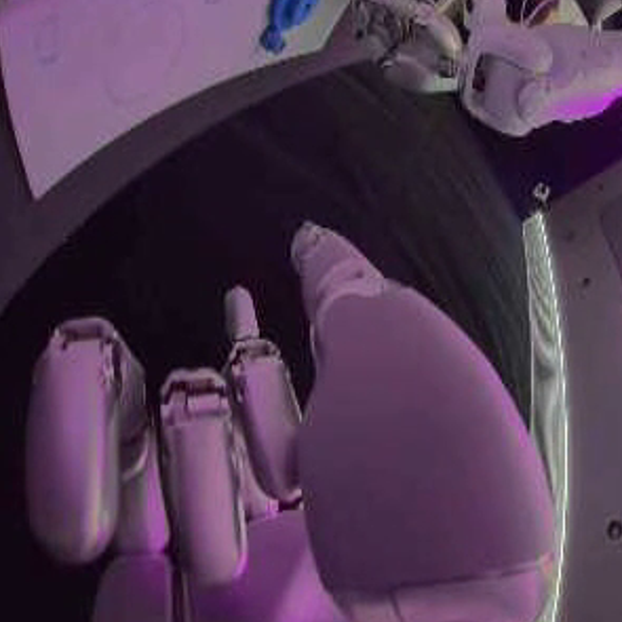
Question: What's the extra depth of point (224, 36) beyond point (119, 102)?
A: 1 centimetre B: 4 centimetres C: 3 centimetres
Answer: B: 4 centimetres

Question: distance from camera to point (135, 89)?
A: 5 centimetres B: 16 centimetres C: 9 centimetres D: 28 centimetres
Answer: B: 16 centimetres

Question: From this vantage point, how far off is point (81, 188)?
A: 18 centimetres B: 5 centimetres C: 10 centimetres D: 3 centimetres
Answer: A: 18 centimetres

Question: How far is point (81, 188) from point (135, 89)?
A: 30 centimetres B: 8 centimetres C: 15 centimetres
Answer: B: 8 centimetres

